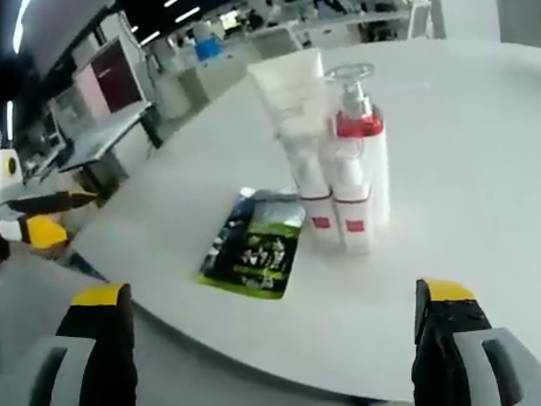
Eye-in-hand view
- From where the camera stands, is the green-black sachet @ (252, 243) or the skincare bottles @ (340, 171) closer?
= skincare bottles
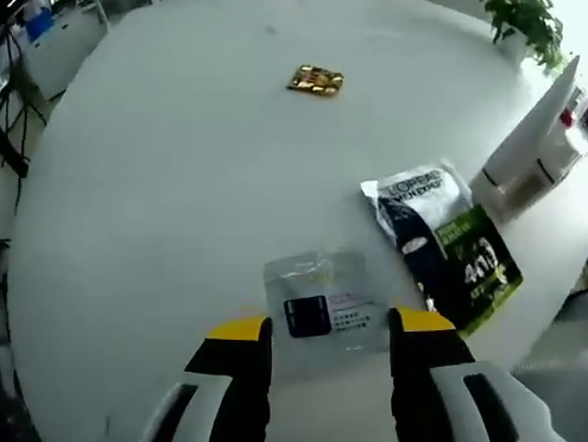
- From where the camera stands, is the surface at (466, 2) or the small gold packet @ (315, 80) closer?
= small gold packet @ (315, 80)
